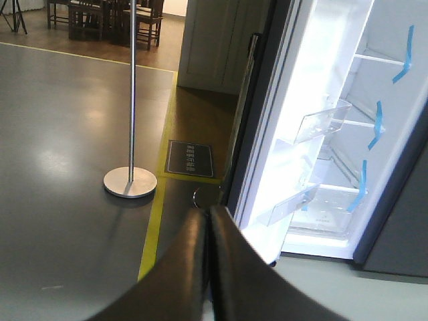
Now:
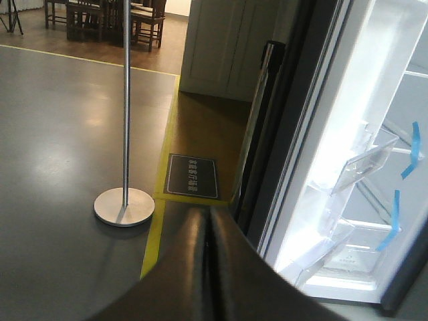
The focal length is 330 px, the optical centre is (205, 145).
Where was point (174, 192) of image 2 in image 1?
[173, 172]
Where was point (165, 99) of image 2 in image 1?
[164, 93]
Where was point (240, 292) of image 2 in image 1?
on the gripper
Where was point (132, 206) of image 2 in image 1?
[137, 181]
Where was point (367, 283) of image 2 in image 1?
[341, 240]
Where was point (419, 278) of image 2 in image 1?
[383, 232]
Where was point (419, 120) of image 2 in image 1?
[382, 100]
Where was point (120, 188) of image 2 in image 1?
[126, 167]
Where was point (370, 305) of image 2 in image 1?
[343, 260]
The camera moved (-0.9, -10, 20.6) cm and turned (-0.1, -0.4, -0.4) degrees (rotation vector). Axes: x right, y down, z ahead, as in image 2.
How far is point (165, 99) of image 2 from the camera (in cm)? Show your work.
Match in image 1: (164, 93)
Lens distortion: small
With the camera's turn undone = (164, 93) rotated by (0.1, 0.4, 0.4) degrees = (167, 92)
Disparity in y = 92 - 99 = -7 px, too small to triangulate
Depth ≈ 311.6 cm
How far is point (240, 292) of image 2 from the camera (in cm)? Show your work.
Match in image 1: it moves with the camera, so can't triangulate
Depth ≈ 7.0 cm
